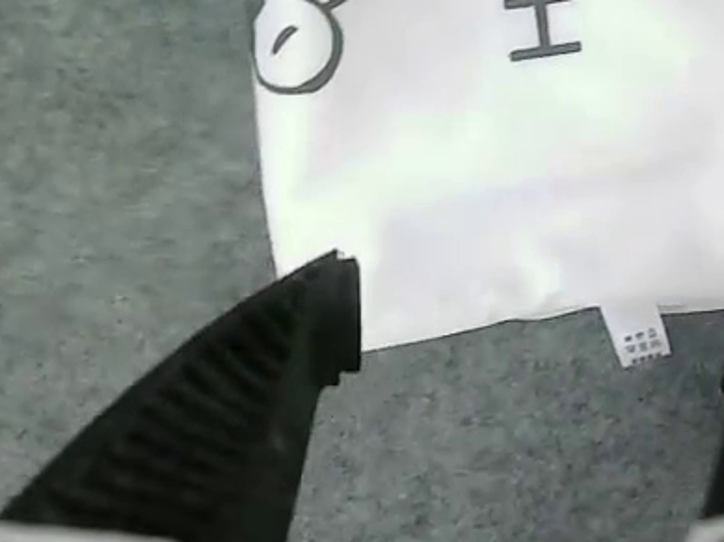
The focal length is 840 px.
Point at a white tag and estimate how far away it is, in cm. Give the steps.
Location: (637, 334)
Edge pixels: (628, 304), (646, 360)
Span in pixels = sqrt((646 - 628)^2 + (360 - 304)^2) = 59 px
True span ≈ 1.6 cm
Distance from the camera = focal length * true span / span in pixels = 840 * 1.6 / 59 = 22.8 cm
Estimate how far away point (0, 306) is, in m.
0.251
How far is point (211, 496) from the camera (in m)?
0.086
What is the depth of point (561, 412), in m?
0.256
